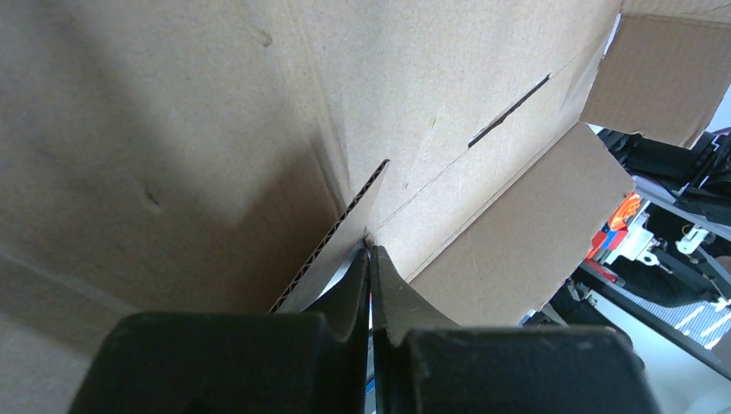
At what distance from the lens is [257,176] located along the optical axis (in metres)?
0.087

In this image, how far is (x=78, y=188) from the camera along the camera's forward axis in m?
0.061

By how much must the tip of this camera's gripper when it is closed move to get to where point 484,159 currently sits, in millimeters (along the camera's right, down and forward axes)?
(54, -42, 28)

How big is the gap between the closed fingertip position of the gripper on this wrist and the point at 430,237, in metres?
0.047

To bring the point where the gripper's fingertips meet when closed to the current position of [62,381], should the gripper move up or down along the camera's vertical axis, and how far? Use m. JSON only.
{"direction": "down", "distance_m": 0.019}

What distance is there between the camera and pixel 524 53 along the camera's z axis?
14.5 centimetres

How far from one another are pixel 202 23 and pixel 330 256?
0.072m

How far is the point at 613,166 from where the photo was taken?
241mm

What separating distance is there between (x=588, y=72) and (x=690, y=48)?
45mm

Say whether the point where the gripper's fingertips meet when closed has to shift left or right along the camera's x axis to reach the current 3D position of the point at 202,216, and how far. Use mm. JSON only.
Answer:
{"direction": "left", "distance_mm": 37}

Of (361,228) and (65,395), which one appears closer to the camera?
(65,395)

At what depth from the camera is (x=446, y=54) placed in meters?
0.111

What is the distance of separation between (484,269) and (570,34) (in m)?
0.123

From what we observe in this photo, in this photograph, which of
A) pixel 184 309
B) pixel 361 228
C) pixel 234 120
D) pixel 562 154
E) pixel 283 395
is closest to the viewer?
pixel 283 395

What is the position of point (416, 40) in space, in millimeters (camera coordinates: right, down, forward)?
(12, -44, 98)

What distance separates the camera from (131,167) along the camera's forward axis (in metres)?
0.065

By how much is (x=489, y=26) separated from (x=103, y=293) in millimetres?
127

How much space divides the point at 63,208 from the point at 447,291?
0.176 meters

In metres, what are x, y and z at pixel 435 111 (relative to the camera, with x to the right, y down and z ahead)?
(0.021, -0.032, 0.124)

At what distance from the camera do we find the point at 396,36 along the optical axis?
0.303 feet

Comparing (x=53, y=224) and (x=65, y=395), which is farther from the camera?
(x=65, y=395)

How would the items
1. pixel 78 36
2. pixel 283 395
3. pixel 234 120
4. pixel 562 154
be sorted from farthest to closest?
pixel 562 154, pixel 234 120, pixel 78 36, pixel 283 395

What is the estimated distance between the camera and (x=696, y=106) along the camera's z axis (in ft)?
0.639

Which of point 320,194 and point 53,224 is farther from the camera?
point 320,194

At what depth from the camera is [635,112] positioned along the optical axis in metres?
0.215

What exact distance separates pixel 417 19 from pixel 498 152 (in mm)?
105

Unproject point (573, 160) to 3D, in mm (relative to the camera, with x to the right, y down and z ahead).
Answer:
(131, -30, 240)
